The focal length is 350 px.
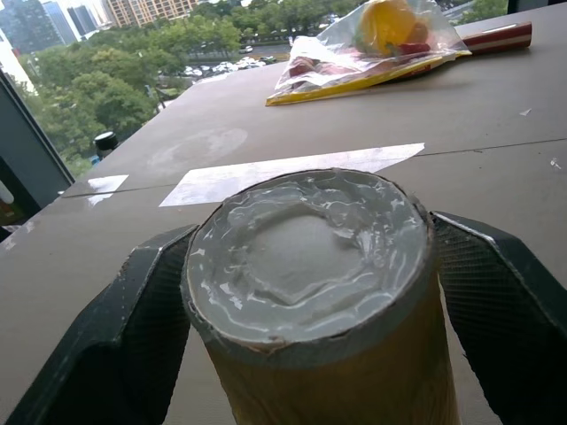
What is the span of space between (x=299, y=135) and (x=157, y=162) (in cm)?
17.6

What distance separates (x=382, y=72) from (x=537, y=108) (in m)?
0.18

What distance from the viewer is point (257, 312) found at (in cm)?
6.3

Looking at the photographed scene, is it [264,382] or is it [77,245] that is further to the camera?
[77,245]

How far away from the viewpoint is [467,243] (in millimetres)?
76

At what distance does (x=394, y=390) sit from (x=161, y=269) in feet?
0.17

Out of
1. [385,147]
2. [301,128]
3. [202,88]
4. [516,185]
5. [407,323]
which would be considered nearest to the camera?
[407,323]

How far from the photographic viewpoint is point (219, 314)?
6.4 cm

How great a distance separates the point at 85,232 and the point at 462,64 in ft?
1.49

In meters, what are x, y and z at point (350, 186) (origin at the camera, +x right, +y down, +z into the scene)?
(0.015, -0.006, 0.082)

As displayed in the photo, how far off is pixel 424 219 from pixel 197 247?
48mm

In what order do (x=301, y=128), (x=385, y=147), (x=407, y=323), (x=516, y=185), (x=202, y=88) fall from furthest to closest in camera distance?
1. (x=202, y=88)
2. (x=301, y=128)
3. (x=385, y=147)
4. (x=516, y=185)
5. (x=407, y=323)

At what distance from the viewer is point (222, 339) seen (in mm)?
61

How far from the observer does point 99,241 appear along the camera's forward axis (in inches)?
11.21

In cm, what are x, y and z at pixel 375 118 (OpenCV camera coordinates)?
(8.9, -9.3, 34.4)

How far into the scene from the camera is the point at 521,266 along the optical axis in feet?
0.21

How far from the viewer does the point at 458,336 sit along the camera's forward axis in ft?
0.26

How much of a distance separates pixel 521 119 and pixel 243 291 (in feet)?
0.93

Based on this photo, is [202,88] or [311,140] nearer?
[311,140]

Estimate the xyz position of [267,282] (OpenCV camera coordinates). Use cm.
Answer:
(-0.3, 1.4, 6.8)

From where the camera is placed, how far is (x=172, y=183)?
34.6 cm

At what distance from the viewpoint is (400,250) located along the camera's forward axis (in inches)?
2.60

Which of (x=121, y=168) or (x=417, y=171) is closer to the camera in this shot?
(x=417, y=171)
